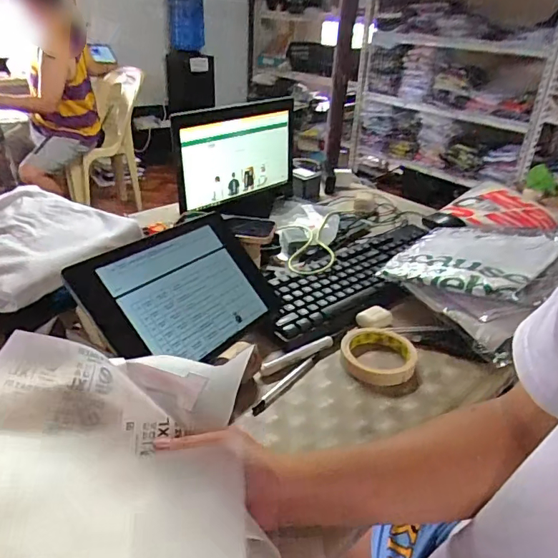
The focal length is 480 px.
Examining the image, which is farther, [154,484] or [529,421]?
[529,421]

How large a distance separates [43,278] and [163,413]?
261 millimetres

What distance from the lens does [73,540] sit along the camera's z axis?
0.995 feet

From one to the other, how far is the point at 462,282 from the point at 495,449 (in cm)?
32.1

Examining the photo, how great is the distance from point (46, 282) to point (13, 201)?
0.705 feet

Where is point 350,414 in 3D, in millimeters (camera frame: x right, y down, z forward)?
(81, 152, 536)

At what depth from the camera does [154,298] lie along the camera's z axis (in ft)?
1.766

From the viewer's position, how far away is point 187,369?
0.445m

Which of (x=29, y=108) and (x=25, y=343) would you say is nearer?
(x=25, y=343)

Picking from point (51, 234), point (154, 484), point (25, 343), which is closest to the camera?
point (154, 484)

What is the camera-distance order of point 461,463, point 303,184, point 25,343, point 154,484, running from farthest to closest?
1. point 303,184
2. point 25,343
3. point 461,463
4. point 154,484

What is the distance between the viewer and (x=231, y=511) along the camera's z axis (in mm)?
341

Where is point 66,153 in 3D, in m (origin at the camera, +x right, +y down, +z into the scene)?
(-1.140, -0.675, 2.562)

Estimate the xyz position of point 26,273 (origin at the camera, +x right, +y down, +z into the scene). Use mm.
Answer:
(-302, -6, 570)

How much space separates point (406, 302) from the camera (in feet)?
2.441

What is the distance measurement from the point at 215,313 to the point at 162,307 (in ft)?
0.239

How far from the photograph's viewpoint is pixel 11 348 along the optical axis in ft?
1.411

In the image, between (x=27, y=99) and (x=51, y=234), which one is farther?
(x=27, y=99)

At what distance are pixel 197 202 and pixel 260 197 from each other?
174mm

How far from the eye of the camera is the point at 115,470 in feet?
1.167

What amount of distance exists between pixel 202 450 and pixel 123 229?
38.8cm

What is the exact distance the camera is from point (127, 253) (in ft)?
1.781

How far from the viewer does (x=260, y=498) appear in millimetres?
377
